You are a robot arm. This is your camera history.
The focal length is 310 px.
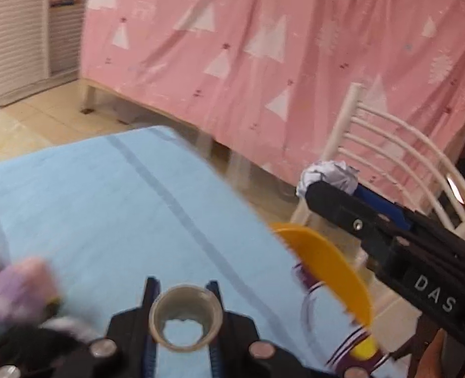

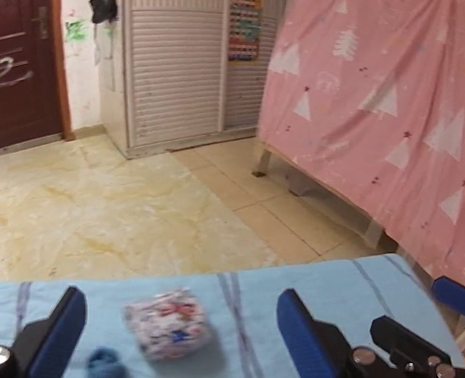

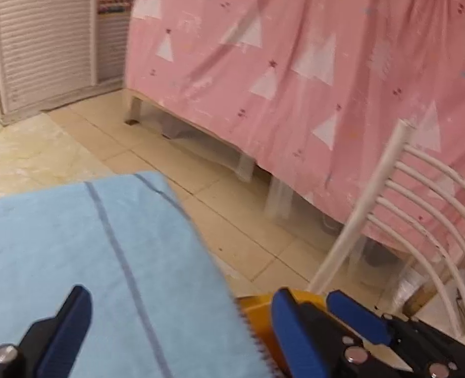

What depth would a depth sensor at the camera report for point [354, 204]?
122.1 cm or so.
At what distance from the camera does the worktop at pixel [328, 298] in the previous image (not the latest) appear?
Close to 30.2 cm.
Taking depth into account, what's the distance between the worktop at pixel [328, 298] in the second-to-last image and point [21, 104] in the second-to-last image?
roughly 251.6 cm
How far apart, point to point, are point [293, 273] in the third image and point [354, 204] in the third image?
~38.7 cm
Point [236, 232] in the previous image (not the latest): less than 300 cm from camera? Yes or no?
Yes
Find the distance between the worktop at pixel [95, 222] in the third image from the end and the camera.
Roughly 25.3 cm.
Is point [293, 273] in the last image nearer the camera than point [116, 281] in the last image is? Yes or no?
No
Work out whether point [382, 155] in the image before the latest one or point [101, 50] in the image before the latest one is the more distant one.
It would be point [101, 50] in the image before the latest one.
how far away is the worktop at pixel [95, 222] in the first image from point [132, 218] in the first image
approx 3.4 cm
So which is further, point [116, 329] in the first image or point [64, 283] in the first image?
The farther one is point [64, 283] in the first image.
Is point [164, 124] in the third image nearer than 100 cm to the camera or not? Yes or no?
No
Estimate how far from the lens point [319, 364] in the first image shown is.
It's roughly 20.3 cm from the lens.
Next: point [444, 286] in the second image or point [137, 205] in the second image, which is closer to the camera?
Going with point [444, 286] in the second image.
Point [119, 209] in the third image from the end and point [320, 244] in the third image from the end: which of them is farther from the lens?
I think point [320, 244] in the third image from the end.
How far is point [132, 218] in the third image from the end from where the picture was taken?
Around 26.9 cm.
